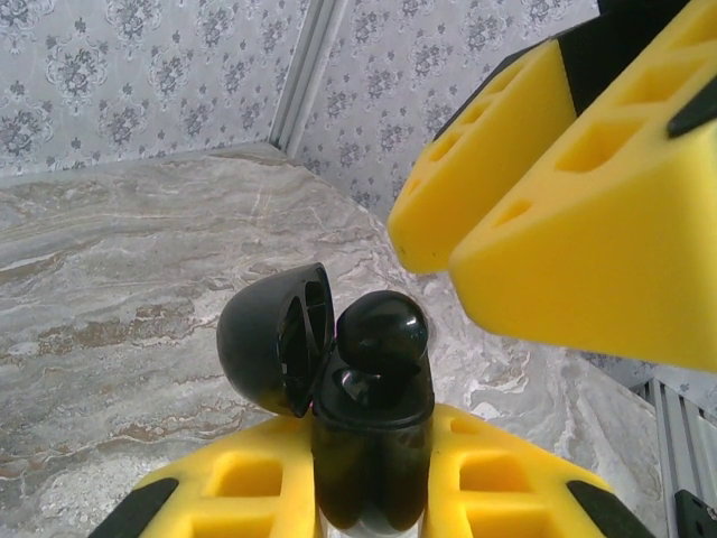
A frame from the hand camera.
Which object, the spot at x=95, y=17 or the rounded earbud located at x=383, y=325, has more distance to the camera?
the spot at x=95, y=17
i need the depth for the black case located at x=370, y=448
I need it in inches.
2.5in
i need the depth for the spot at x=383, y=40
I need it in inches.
27.0in
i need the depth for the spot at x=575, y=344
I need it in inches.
2.6in
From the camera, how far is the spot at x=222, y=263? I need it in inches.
18.4in
